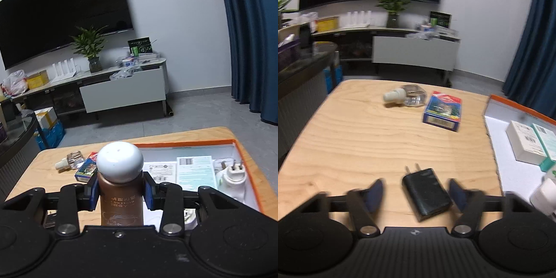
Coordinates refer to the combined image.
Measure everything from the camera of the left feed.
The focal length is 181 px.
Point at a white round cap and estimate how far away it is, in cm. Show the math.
Location: (120, 161)
Edges: (96, 162), (143, 162)
Size in the image = 143 - 96 = 47 px
True size ≈ 2.9 cm
Depth = focal length · true size / size in the image = 181 · 2.9 / 47 = 11.2 cm
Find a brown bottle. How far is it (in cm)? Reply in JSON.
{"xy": [121, 202], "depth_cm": 11.0}
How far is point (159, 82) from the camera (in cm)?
119.9
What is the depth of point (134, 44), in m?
1.400
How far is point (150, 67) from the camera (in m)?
1.232
